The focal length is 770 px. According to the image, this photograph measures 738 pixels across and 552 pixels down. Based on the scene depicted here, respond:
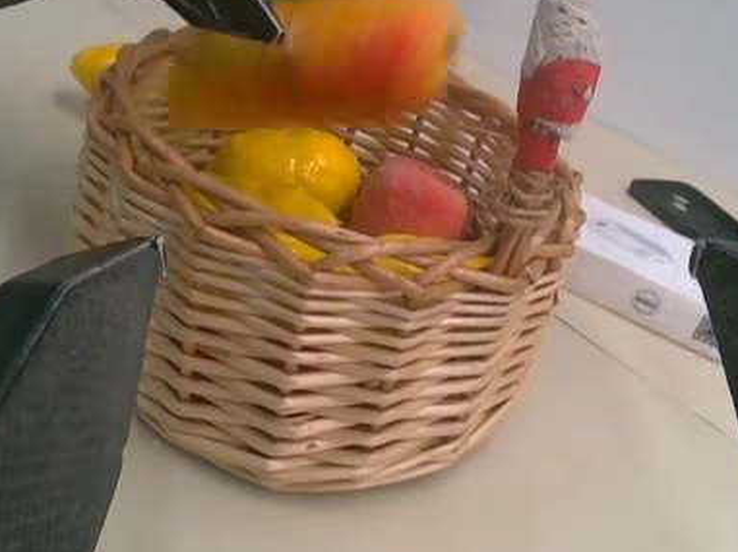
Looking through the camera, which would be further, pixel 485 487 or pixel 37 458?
pixel 485 487

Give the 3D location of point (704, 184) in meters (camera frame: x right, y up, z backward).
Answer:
(0.319, 0.087, -0.717)

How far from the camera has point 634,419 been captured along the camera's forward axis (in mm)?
373

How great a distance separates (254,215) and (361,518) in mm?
116

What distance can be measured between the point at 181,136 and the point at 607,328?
25.8 centimetres

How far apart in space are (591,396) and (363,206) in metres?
0.15

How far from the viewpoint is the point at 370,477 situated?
0.882ft

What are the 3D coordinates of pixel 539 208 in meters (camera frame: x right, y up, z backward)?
(0.053, 0.021, -0.235)

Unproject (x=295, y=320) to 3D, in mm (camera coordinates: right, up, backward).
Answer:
(-21, -13, -228)

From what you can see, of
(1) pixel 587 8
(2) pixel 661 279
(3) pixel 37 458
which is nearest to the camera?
(3) pixel 37 458

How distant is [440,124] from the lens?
382 millimetres

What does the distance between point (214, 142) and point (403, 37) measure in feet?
0.57

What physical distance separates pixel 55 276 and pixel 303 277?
0.474ft

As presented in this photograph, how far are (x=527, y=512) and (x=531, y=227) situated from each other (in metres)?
0.12

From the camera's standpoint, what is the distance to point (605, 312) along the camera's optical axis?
0.46m

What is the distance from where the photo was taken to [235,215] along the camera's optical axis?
0.22 metres

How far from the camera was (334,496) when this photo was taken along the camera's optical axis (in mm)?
275

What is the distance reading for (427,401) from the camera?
0.848 feet

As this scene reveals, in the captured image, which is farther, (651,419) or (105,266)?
(651,419)

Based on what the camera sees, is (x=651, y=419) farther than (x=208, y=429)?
Yes

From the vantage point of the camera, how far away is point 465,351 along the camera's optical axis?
9.91 inches

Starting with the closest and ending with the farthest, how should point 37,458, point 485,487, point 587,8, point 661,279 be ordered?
1. point 37,458
2. point 587,8
3. point 485,487
4. point 661,279

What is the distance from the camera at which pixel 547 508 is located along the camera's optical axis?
0.30 meters
